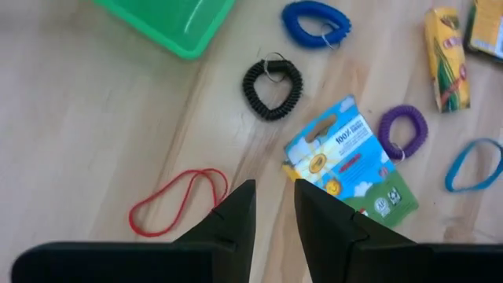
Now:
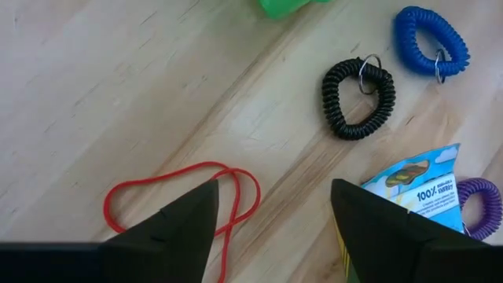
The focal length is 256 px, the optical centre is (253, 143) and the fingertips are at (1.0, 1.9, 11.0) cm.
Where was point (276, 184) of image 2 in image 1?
[237, 169]
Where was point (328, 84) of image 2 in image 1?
[246, 88]
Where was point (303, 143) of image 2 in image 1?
[247, 133]
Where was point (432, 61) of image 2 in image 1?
[320, 37]
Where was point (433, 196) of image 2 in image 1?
[349, 136]
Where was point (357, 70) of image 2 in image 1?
[263, 69]
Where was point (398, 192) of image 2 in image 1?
[320, 143]
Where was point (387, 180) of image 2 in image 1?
[305, 139]
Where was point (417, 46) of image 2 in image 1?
[305, 31]
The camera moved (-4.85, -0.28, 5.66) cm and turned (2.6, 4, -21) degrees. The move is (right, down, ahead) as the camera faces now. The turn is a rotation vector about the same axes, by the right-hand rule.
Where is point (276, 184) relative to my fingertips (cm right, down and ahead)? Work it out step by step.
In image 1: (237, 169)
Lens distortion: small
Without the rotation = (237, 169) rotated by (-2.6, -4, 21) degrees = (209, 170)
Disparity in x = 209 - 276 = -67 px
Pixels from centre = 209 - 253 = -44 px
Depth = (focal length * move right - pixels from centre * move ahead) / disparity = (256 * (-4.85) - (-44) * 5.66) / (-67) = (-1241.6 - (-249.04)) / (-67) = -992.56 / (-67) = 14.8 cm
Right of the camera = (x - centre x) * depth / focal length = (276 - 253) * 14.8 / 256 = 1.3 cm
Down from the camera = (y - centre y) * depth / focal length = (184 - 143) * 14.8 / 256 = 2.4 cm
From the fingertips = (right, down, depth) - fingertips = (1.3, 2.4, 14.8) - (1.0, 1.9, 11.0) = (0.3, 0.5, 3.8) cm
Would the fingertips close on that exact spot? no
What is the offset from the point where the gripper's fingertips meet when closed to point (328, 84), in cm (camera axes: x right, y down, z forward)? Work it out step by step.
In image 1: (246, 88)
Lens distortion: small
Without the rotation = (246, 88) rotated by (-2.6, -4, 21) degrees = (247, 98)
Disparity in x = 247 - 328 = -81 px
Pixels from centre = 247 - 253 = -6 px
Depth = (focal length * move right - pixels from centre * move ahead) / disparity = (256 * (-4.85) - (-6) * 5.66) / (-81) = (-1241.6 - (-33.96)) / (-81) = -1207.64 / (-81) = 14.9 cm
Right of the camera = (x - centre x) * depth / focal length = (328 - 253) * 14.9 / 256 = 4.4 cm
Down from the camera = (y - centre y) * depth / focal length = (84 - 143) * 14.9 / 256 = -3.4 cm
From the fingertips = (right, down, depth) - fingertips = (4.4, -3.4, 14.9) - (1.0, 1.9, 11.0) = (3.4, -5.3, 3.9) cm
Would the fingertips close on that exact spot? no
